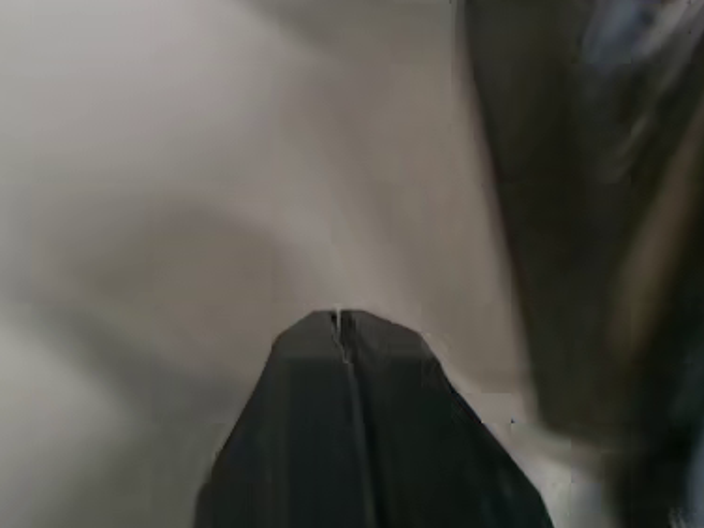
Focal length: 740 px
Question: What is the depth value of point (394, 424)?
Answer: About 2.7 inches.

Question: Depth comparison between point (234, 435) and point (345, 259): which is farther?
Answer: Point (345, 259).

Question: distance camera point (384, 384)
Answer: About 2.9 inches.

Question: I'd like the distance from the camera to point (182, 328).
Answer: About 4.4 inches.

Question: How far away from the viewer does point (399, 444) sit?
Answer: About 2.6 inches.

Question: is point (113, 476) closer than 6.5 inches to the camera
Answer yes or no.
Answer: Yes.

